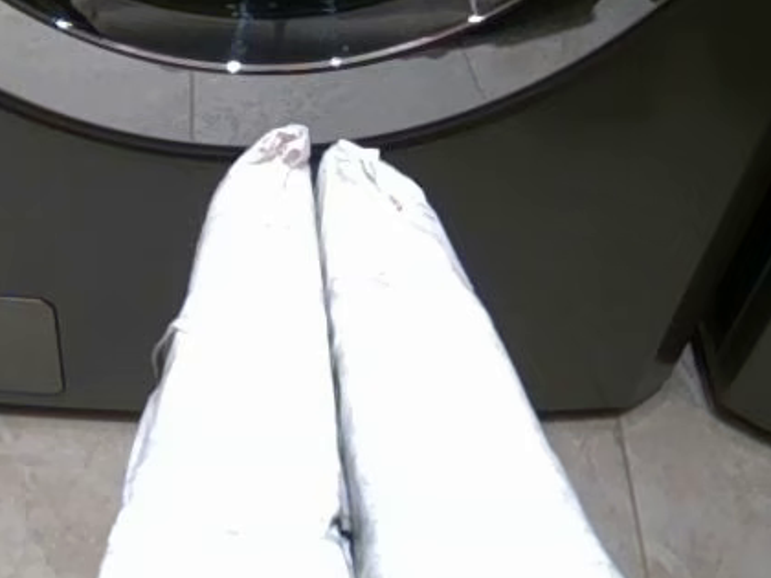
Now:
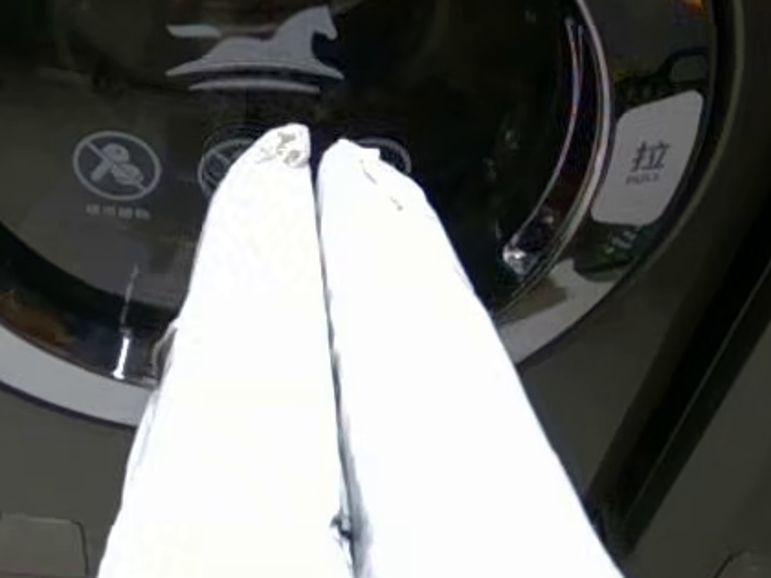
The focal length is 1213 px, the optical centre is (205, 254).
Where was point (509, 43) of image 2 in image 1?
out of view
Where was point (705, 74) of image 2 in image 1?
out of view
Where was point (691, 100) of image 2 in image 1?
out of view
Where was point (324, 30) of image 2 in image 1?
out of view
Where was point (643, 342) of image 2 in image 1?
out of view
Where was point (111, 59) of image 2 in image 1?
out of view
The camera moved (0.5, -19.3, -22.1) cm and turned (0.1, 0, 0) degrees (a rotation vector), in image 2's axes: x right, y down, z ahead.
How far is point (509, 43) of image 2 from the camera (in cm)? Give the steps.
Match in image 1: out of view, so can't triangulate
Depth ≈ 65.1 cm
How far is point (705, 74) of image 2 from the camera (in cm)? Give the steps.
Match in image 1: out of view, so can't triangulate
Depth ≈ 66.2 cm
